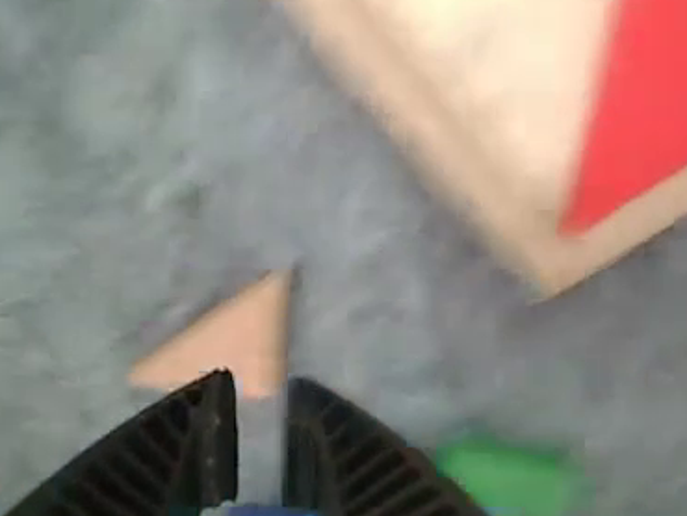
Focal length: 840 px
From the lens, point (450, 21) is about 0.17 m away.
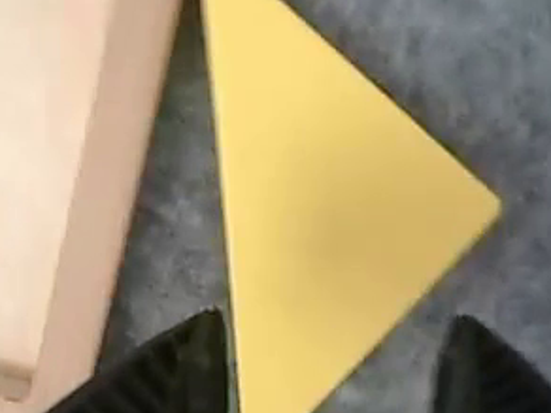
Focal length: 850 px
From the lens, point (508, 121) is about 0.15 m away.
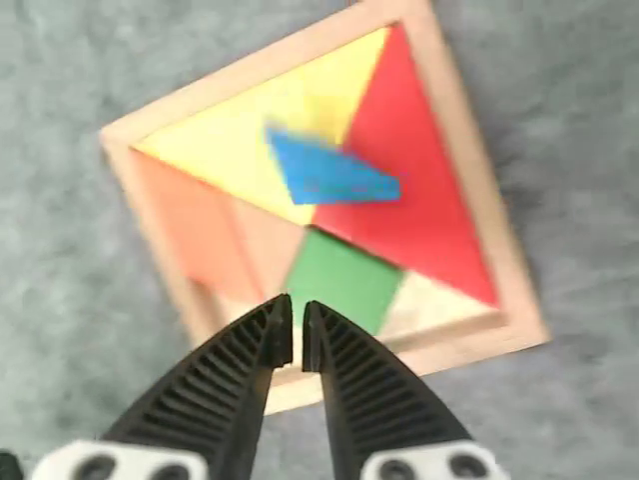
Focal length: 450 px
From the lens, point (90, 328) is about 0.20 m away.
